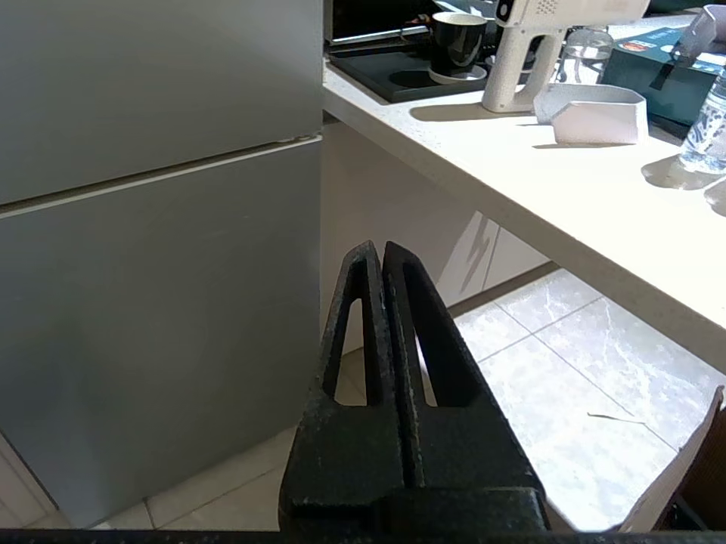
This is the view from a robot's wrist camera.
Prompt: Please tell me the depth of the surface at (520, 43) as seen from the camera. [cm]
Response: Around 70.5 centimetres.

Prompt: How distant is the surface at (349, 113) from the desk at pixel (535, 197)? [cm]
Response: Around 35.0 centimetres.

